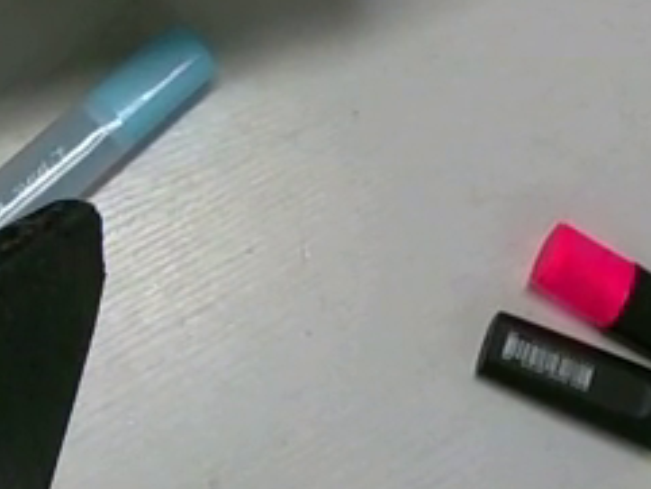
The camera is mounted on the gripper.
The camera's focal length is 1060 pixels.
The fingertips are 22 cm off the work surface.
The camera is 36 cm above the work surface.
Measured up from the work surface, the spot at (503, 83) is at 0 cm.
